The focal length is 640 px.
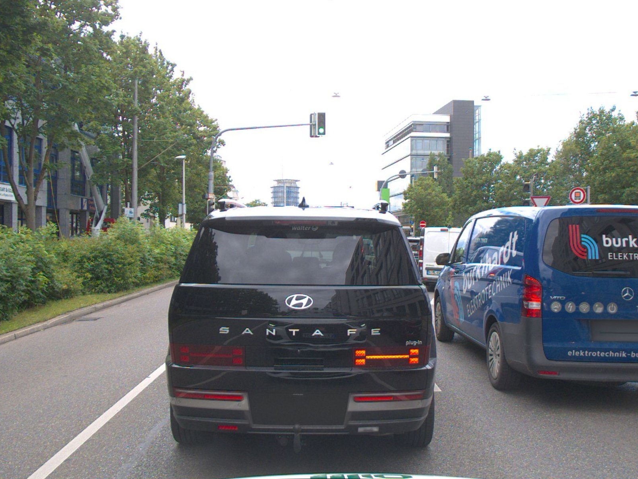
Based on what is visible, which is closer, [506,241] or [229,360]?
[229,360]

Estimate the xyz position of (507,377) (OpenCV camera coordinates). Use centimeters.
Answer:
(189, 131, 642)

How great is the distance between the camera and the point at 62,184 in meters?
41.2

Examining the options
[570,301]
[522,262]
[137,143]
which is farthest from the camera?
[137,143]

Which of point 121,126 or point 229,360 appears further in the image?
point 121,126

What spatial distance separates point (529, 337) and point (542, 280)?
21.0 inches

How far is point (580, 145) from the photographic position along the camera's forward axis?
200 ft

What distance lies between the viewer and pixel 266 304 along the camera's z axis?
3.77 metres

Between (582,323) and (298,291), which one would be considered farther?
(582,323)

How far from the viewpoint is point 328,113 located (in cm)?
2673

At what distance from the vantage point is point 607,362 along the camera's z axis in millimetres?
5698

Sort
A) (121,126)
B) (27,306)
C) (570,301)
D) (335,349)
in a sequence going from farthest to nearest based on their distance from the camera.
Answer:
(121,126) > (27,306) > (570,301) > (335,349)

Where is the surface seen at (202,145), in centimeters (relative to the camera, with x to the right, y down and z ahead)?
(-861, -661, 4766)

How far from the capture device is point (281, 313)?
384 cm

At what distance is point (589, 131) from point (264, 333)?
66688mm

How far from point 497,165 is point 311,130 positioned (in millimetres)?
43960

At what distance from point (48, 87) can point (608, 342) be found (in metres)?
26.3

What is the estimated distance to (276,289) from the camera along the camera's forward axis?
12.7 feet

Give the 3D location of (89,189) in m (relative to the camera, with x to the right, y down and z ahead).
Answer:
(-16.05, -3.31, 45.24)

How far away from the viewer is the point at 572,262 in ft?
18.7

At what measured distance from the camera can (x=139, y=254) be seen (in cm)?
1778

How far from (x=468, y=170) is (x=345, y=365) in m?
64.4

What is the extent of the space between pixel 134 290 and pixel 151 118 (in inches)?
998
